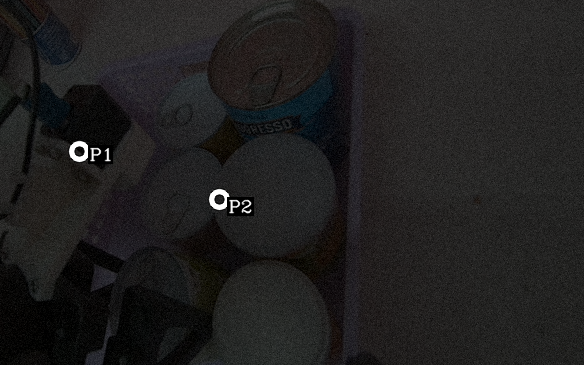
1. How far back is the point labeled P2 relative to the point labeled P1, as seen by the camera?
79 mm
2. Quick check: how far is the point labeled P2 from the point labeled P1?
98 mm
